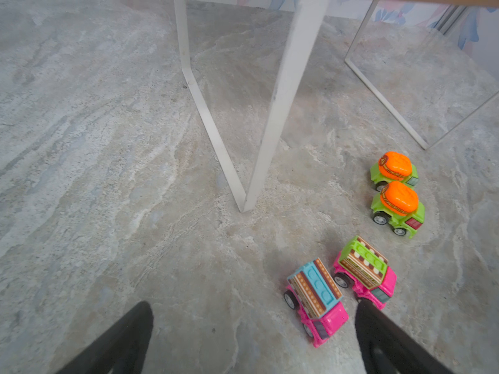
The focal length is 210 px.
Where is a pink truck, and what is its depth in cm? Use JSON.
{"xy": [363, 271], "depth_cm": 15.7}
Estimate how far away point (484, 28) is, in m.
0.539
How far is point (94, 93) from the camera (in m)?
0.228
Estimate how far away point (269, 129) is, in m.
0.110
